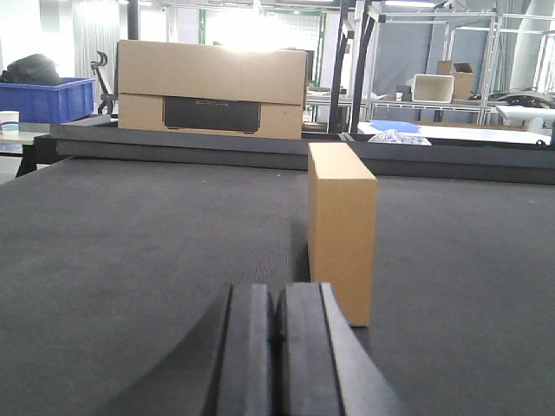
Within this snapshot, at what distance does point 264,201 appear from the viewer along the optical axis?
2.700 feet

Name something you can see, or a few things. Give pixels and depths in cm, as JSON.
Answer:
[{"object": "blue bin", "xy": [48, 97], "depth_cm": 170.5}, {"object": "package", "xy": [340, 227], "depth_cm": 40.5}]

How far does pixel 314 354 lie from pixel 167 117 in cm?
107.9

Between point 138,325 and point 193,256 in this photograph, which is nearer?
point 138,325

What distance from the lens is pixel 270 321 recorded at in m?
0.097

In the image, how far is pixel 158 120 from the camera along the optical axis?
1.105 m

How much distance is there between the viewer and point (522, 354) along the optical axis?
0.405m

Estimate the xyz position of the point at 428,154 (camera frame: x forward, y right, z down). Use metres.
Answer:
(1.082, 0.393, -0.091)

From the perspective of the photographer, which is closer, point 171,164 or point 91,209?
point 91,209

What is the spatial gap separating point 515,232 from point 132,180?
73.7 centimetres

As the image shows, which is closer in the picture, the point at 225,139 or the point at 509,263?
the point at 509,263

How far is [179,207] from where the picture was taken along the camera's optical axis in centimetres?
76.2

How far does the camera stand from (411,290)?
1.690ft

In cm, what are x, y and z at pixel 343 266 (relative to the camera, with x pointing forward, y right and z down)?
(41.5, 7.0, 7.3)

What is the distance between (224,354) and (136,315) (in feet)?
1.243

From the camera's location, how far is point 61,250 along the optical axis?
57.2 centimetres

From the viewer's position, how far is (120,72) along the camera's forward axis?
42.22 inches

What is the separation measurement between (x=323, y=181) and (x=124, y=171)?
722mm
